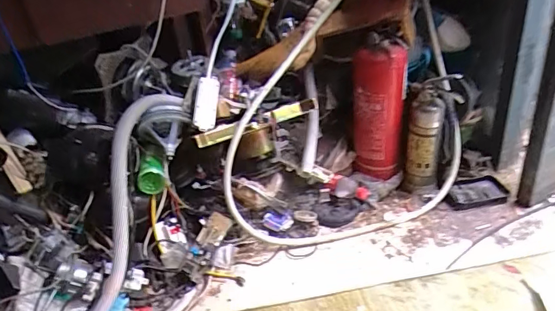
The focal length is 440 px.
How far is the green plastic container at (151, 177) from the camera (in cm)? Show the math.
Edges: (150, 154), (150, 195)
Physical size ≈ 10.1 cm
Size in pixels = 195 - 154 = 41 px
Depth = focal length × physical size / size in pixels = 440 × 10.1 / 41 = 108.4 cm
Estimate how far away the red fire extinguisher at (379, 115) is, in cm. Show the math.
Edges: (379, 35), (368, 175)
Physical size ≈ 39.9 cm
Size in pixels = √((379 - 368)² + (175 - 35)²) = 140 px
Depth = focal length × physical size / size in pixels = 440 × 39.9 / 140 = 125.4 cm
